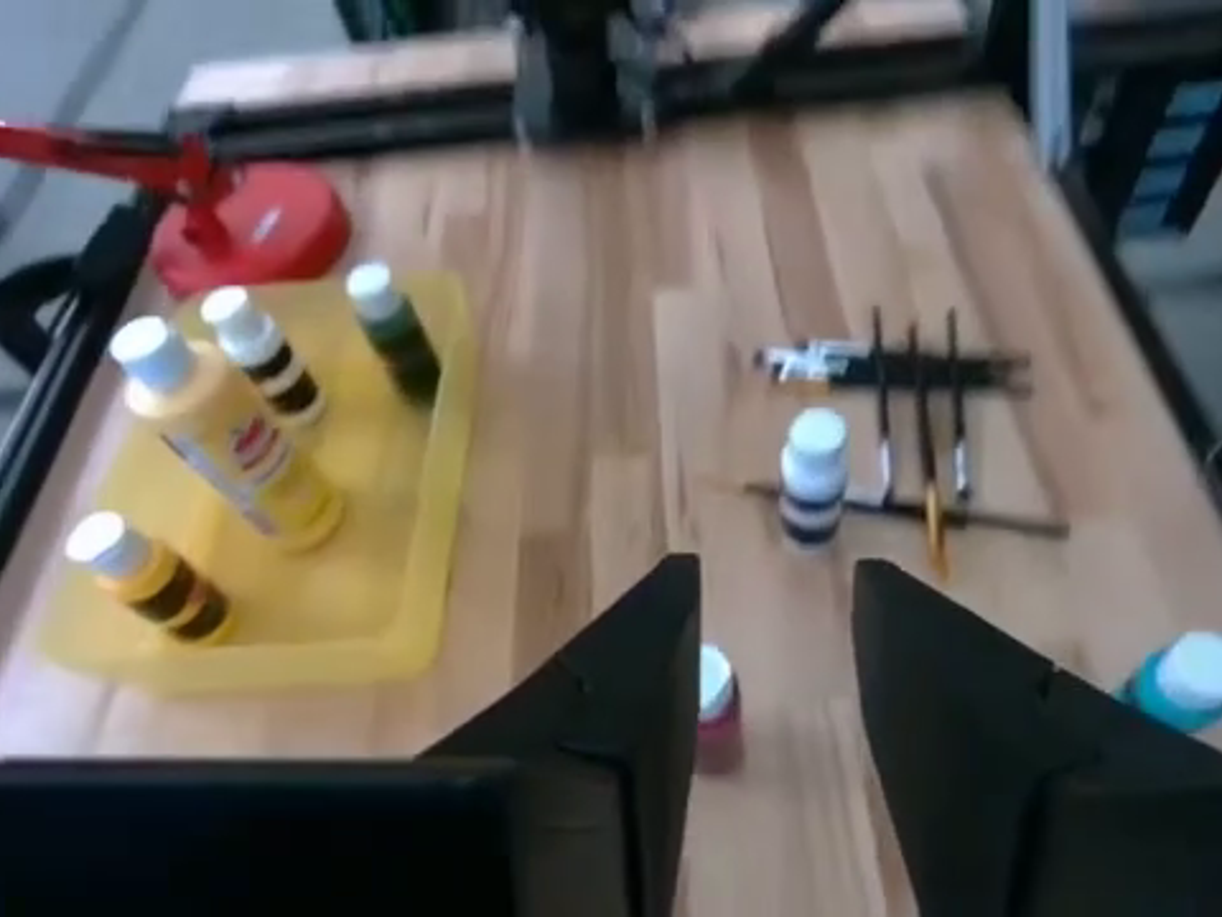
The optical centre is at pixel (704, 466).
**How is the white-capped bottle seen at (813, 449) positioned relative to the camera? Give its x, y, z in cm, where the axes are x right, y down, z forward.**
(5.2, -0.8, 39.3)

